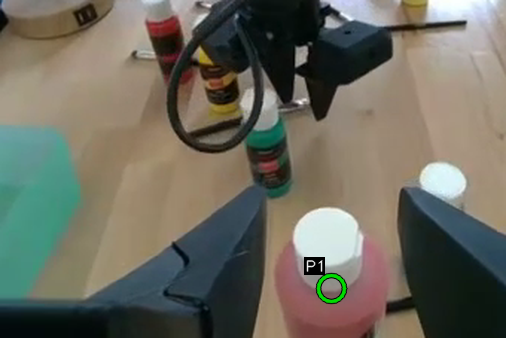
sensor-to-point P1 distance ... 19.1 cm.
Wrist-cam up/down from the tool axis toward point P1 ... Down.
